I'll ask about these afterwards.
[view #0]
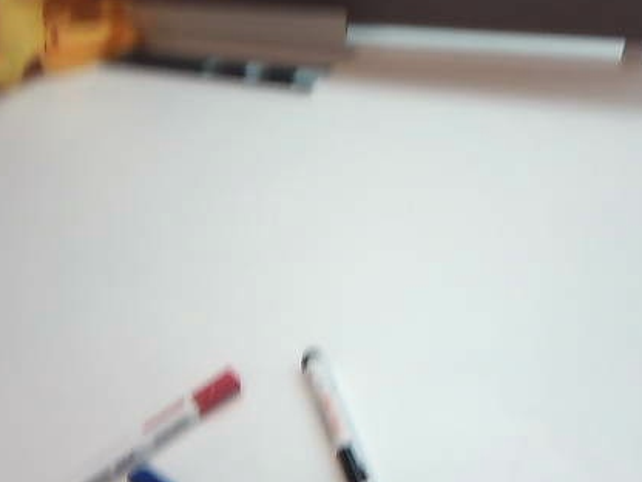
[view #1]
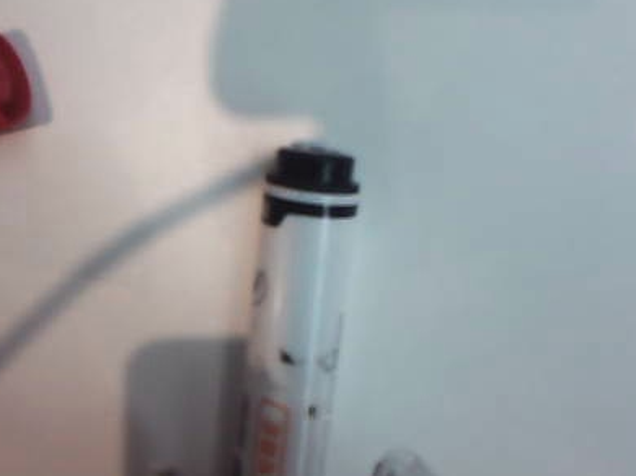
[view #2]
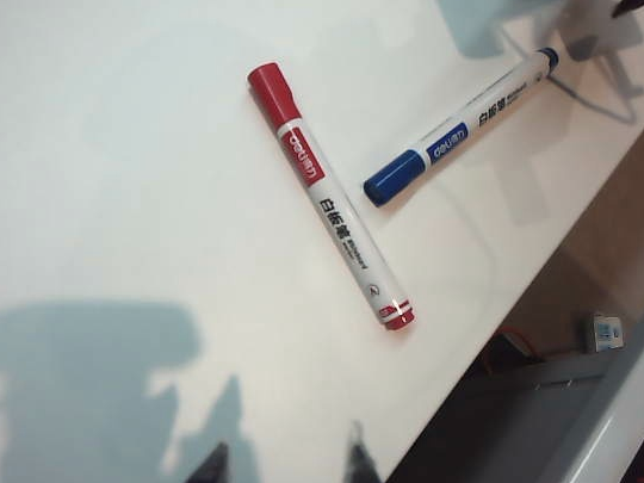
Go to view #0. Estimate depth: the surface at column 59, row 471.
17.0 inches

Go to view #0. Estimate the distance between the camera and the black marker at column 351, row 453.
15.2 inches

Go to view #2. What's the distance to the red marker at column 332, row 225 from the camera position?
10.3 inches

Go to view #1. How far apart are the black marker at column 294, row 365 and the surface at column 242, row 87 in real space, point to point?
1.8 inches

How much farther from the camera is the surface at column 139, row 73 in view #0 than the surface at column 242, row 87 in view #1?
31.7 inches

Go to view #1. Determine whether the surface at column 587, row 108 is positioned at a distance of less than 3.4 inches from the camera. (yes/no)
no

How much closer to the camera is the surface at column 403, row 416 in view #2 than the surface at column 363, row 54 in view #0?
23.3 inches

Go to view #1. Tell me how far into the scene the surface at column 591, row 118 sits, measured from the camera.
4.8 inches

